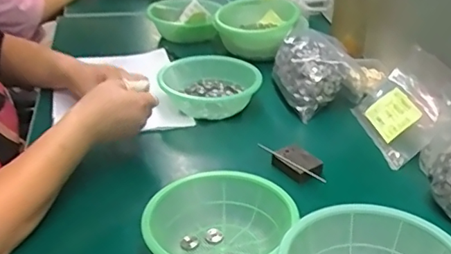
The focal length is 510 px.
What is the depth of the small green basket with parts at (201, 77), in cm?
84.7
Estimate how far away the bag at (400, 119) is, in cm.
78.0
